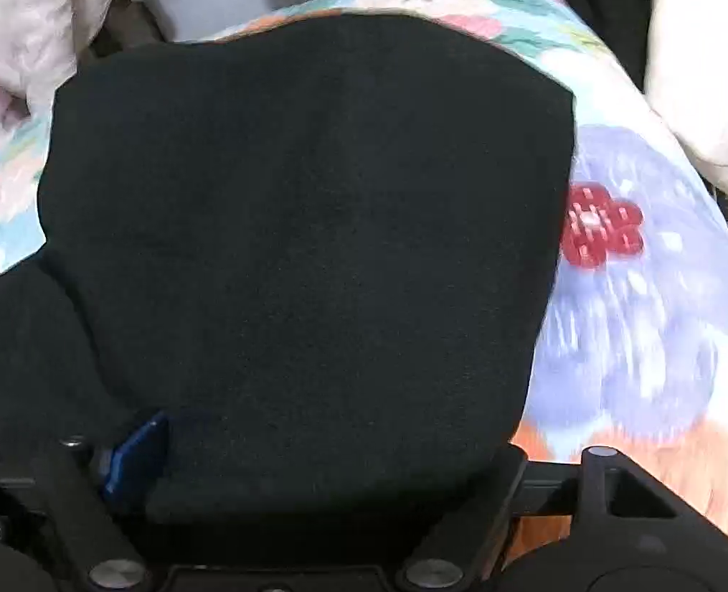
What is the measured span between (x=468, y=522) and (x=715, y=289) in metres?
0.12

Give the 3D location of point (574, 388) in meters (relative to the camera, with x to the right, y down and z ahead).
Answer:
(0.061, 0.026, 0.146)

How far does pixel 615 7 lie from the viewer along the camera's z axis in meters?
0.59

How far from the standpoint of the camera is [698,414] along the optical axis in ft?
0.39

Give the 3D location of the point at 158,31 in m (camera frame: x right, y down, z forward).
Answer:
(-0.364, -0.495, 0.857)

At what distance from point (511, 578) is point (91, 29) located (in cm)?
93.4

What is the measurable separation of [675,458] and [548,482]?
0.169ft

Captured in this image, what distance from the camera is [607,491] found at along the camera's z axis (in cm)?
8.5

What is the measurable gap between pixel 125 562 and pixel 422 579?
36 millimetres

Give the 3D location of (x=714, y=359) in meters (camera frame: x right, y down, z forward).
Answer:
(0.098, 0.017, 0.125)

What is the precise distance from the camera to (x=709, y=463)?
4.20 inches

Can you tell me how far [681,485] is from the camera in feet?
0.35

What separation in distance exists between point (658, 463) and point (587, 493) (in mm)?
52

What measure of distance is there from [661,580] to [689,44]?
0.73 meters

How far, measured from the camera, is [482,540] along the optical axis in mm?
67

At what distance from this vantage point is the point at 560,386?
148 millimetres

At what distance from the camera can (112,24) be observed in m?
0.78

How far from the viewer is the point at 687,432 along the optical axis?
0.381 feet
